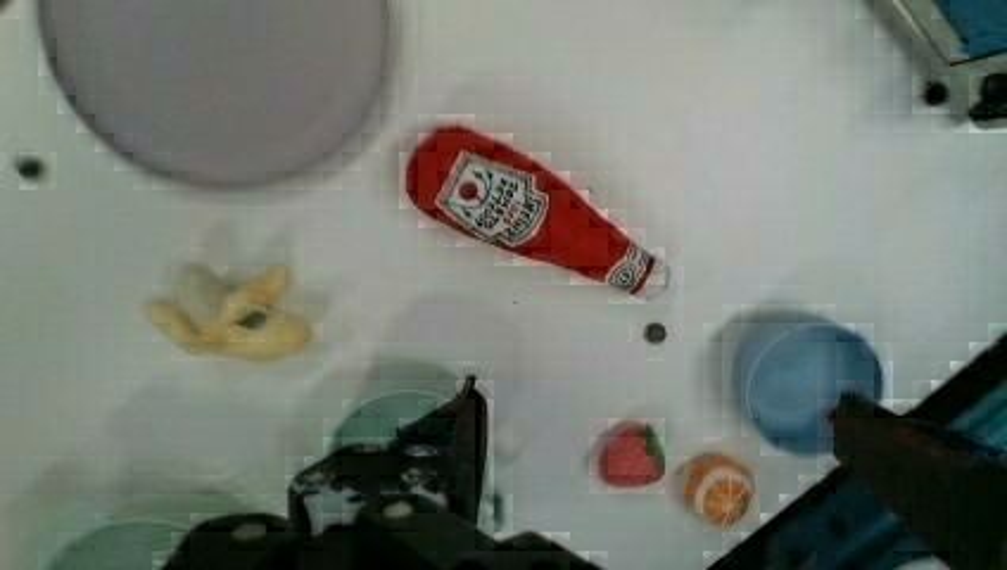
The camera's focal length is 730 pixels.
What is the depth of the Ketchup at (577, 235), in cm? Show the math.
Physical size ≈ 21.5 cm
Endpoints: (416, 155), (666, 280)
Apparent size = √((666 − 416)² + (280 − 155)²) = 280 px
Depth = focal length × physical size / apparent size = 730 × 21.5 / 280 = 56.1 cm
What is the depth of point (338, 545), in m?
0.102
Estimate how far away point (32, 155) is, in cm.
53.3
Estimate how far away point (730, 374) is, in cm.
58.5
